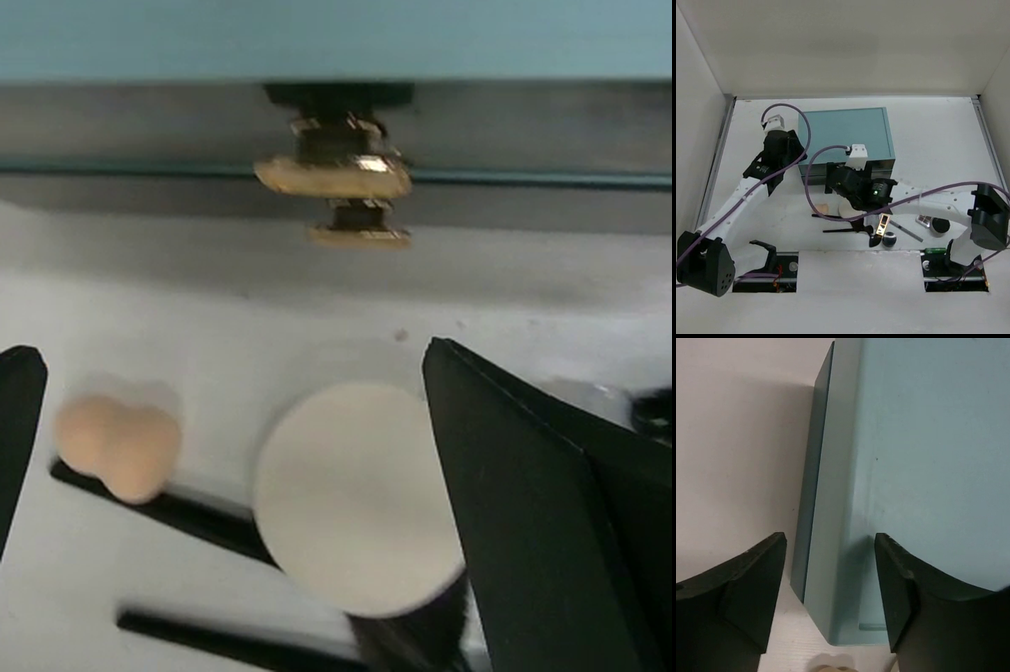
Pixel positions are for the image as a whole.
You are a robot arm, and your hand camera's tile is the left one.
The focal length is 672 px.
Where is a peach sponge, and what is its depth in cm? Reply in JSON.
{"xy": [116, 444], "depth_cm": 27.2}
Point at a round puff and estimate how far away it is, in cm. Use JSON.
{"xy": [359, 495], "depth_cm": 26.3}
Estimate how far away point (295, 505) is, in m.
0.27
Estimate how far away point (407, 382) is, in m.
0.28
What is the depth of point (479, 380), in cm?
11.4
